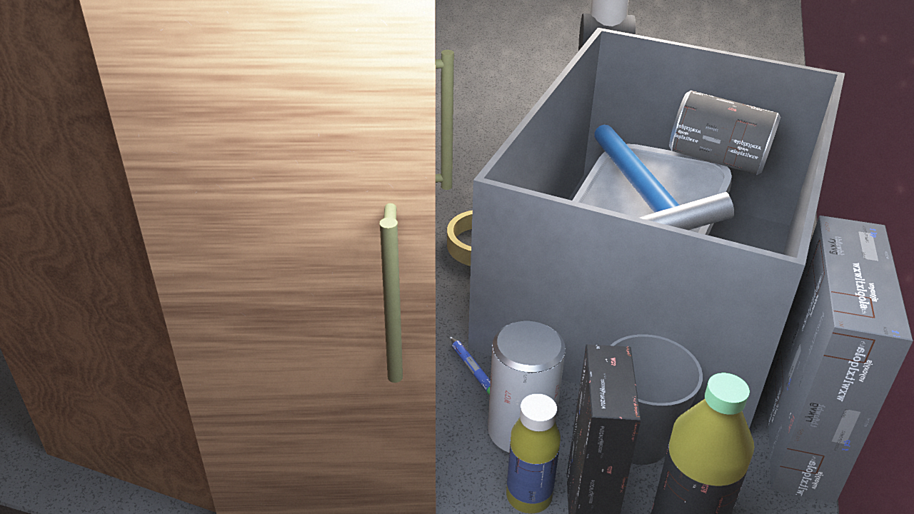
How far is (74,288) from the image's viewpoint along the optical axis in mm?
633

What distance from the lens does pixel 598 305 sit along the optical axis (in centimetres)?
81.8

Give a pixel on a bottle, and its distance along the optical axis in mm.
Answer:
(707, 452), 642 mm

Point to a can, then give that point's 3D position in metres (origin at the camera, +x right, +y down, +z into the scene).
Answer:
(522, 373), at (0.057, 0.103, 0.743)

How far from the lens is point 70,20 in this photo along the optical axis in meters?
0.481

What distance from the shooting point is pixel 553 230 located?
0.790 meters

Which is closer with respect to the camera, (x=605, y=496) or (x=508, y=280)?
(x=605, y=496)

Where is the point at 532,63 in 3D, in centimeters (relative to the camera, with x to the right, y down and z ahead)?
(13.4, -34.6, 150.8)

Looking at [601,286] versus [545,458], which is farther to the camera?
[601,286]

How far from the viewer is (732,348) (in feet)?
2.559

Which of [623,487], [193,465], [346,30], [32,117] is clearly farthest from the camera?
[193,465]

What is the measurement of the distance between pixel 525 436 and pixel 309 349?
0.678 ft

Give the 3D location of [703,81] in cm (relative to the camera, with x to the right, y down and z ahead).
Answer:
(30.9, -22.0, 105.8)

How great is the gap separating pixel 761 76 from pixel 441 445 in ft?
1.941

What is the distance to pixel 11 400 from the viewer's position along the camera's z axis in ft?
2.827

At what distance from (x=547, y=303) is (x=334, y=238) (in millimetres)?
337

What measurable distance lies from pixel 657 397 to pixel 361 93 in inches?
19.08

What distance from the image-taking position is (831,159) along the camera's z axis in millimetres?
2804

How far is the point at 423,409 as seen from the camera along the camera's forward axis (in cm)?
66.6
